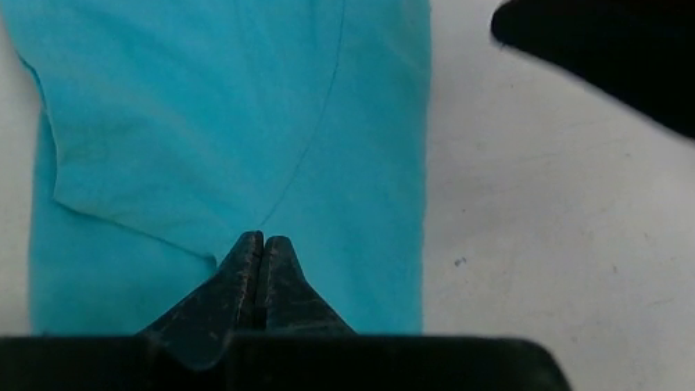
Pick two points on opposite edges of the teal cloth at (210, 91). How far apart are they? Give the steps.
Actual size ≈ 18.3 cm
Endpoints: (39, 91), (427, 91)
Size in the image = 427 - 39 = 388 px
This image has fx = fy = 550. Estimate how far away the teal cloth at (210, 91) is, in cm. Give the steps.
Depth = focal length * actual size / size in the image = 550 * 18.3 / 388 = 25.9 cm
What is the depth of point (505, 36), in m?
0.186
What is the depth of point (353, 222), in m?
0.263
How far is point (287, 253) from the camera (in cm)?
12.8
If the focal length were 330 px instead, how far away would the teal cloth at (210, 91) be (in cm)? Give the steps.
Depth = focal length * actual size / size in the image = 330 * 18.3 / 388 = 15.6 cm
